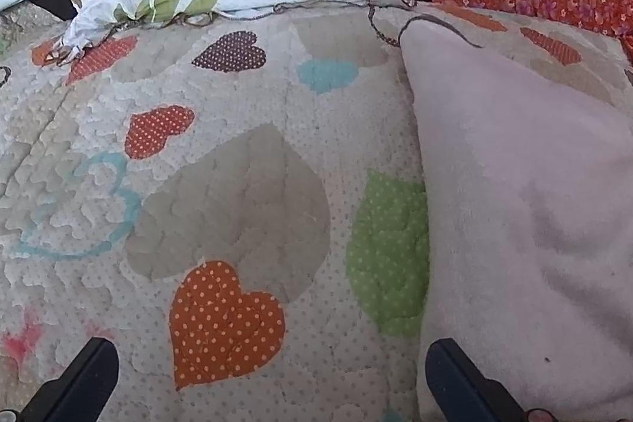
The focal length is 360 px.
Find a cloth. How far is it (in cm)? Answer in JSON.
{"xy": [575, 267], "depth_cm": 12.0}
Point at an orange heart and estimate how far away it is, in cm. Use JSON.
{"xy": [226, 331], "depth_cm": 15.8}
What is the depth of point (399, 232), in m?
0.178
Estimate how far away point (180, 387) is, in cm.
14.3
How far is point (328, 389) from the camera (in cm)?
13.7
